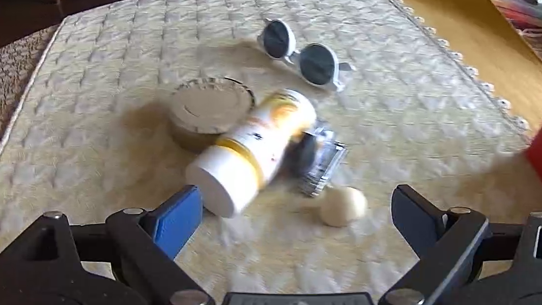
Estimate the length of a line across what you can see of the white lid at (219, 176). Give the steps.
Actual size ≈ 4.4 cm
Opposite edges: (200, 155), (246, 206)
Size in pixels = √((246 − 200)² + (206 − 155)²) = 69 px
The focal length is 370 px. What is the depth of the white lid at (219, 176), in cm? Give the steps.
Depth = focal length × actual size ÷ size in pixels = 370 × 4.4 ÷ 69 = 23.6 cm
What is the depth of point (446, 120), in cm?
35.0
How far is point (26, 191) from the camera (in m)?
0.226
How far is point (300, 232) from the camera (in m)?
0.238
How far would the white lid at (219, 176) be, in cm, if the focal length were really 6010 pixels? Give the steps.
Depth = focal length × actual size ÷ size in pixels = 6010 × 4.4 ÷ 69 = 383.2 cm
